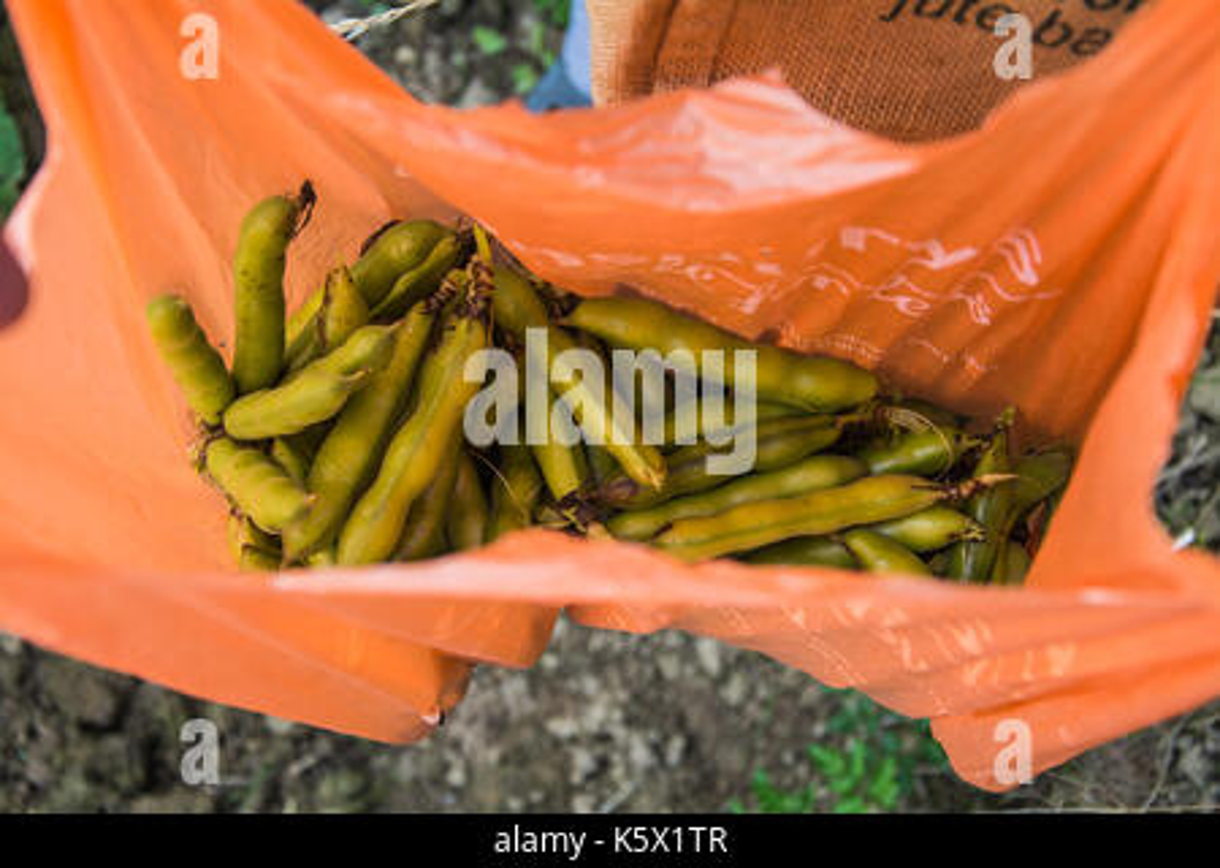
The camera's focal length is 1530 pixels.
Measured side to side, is the broad bean pod near <811, 514> larger than 30 millimetres? True or false? false
what depth is the pile of bean pods at
Measure in millimetres. 583 millimetres
wondering how long the broad bean pod near <811, 514> is
Measure in millimetres. 141 millimetres
How big is the pile of bean pods along its longest side in millimetres? 354 millimetres
